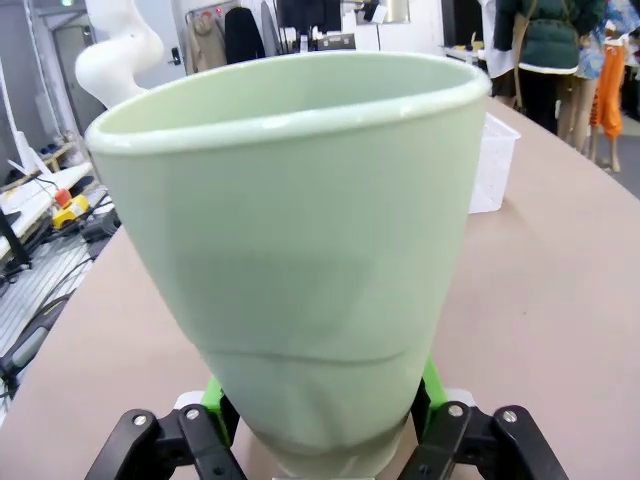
[INFO] camera range to the point at (586, 280): 21 cm
[INFO] depth at the point at (494, 245): 26 cm
[INFO] foreground pick, the point at (87, 102) vs the point at (579, 71): The point at (579, 71)
